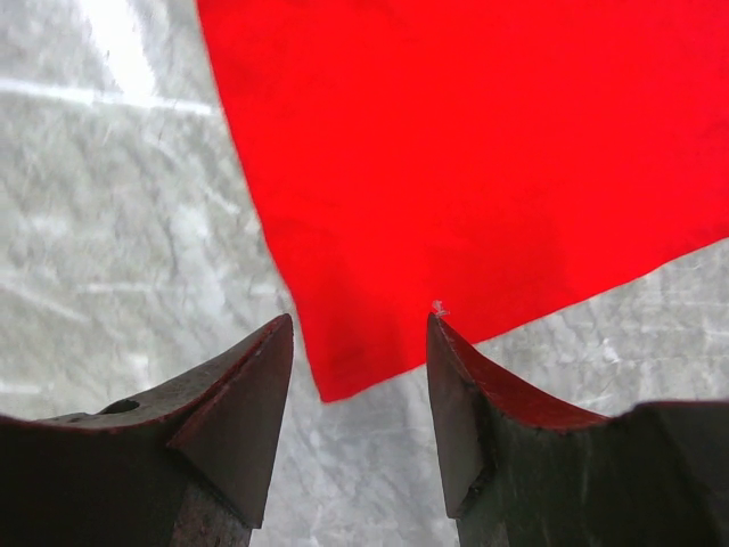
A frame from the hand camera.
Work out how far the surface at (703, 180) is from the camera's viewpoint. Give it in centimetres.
Roughly 21.5 centimetres from the viewpoint.

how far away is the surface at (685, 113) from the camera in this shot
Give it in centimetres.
Approximately 20.4 centimetres.

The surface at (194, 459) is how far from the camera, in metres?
Its depth is about 0.070 metres.

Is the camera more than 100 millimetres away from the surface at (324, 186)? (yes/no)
yes

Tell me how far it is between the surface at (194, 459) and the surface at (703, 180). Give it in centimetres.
Just about 24.9 centimetres.

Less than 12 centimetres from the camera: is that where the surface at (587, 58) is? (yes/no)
no

